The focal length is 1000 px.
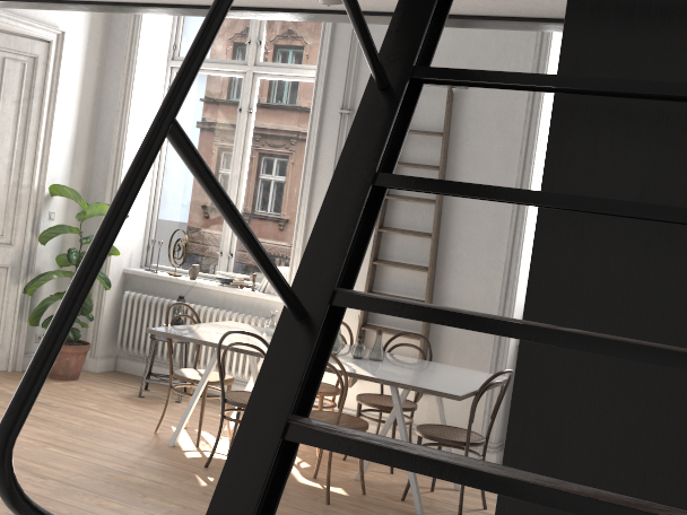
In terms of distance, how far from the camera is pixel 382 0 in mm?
3328

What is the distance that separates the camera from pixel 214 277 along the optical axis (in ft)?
29.5

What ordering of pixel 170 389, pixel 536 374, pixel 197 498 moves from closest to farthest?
pixel 536 374 < pixel 197 498 < pixel 170 389

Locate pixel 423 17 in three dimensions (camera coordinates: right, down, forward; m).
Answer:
(0.16, -0.47, 1.95)

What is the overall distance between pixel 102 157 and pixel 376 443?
7.76m

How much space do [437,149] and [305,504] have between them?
298 centimetres

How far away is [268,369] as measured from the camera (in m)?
1.68

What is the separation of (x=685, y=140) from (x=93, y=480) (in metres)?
4.62

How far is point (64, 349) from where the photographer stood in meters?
8.28

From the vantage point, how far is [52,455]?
20.2ft

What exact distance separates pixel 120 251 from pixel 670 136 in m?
7.49

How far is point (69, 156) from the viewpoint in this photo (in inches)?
342

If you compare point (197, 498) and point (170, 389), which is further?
point (170, 389)

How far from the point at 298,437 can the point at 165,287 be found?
7.49m

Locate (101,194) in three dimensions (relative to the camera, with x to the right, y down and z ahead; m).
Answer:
(-2.18, -0.56, 8.92)

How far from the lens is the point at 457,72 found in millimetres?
1874

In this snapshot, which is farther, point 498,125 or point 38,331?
point 38,331

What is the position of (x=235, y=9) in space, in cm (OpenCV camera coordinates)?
(-41, -94, 376)

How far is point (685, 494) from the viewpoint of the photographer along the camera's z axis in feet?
6.43

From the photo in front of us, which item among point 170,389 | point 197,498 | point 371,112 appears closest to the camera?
point 371,112

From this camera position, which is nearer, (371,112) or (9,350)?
(371,112)

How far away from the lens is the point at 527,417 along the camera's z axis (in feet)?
6.85

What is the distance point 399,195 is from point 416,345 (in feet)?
3.76
